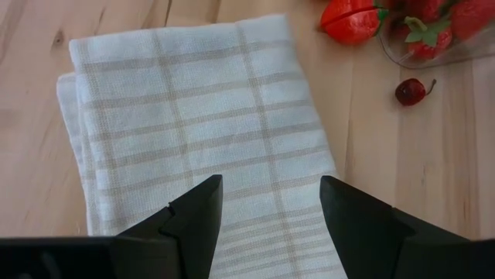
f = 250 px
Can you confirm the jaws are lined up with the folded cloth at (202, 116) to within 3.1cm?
No
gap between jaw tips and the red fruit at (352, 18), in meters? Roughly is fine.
0.17m
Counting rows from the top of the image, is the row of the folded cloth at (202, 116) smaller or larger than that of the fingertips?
Smaller
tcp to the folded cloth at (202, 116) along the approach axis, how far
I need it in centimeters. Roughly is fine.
8cm
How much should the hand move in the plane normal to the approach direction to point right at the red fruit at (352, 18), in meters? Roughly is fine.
Right by 0.07m; up by 0.08m
